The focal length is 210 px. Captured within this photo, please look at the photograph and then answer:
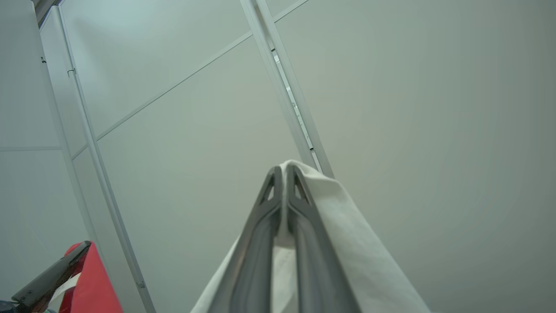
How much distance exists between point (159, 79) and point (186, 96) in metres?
0.156

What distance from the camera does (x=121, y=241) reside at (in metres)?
1.022

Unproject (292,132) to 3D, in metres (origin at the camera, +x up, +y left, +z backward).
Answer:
(0.077, -0.050, -0.729)

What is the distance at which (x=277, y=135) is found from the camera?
74.7cm

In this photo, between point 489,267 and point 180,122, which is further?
point 180,122

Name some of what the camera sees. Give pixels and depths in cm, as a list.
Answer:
- metal strip (295, 109): 73.2 cm

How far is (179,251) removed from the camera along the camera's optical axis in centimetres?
93.2

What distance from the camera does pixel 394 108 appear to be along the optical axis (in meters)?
0.623

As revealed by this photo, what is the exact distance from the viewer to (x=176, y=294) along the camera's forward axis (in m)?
0.951

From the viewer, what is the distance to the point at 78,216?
3.500ft

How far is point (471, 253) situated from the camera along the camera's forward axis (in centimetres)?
57.5

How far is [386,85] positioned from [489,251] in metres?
0.541

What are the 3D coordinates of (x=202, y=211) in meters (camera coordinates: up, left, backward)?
(-0.230, 0.310, -0.879)

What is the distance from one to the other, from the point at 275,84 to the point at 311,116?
16.8 centimetres

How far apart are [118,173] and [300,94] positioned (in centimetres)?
96.8

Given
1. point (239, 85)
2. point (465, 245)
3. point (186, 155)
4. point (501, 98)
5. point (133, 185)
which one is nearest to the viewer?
point (501, 98)

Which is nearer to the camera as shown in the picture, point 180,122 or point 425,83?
point 425,83

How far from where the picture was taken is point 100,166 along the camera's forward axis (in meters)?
1.068
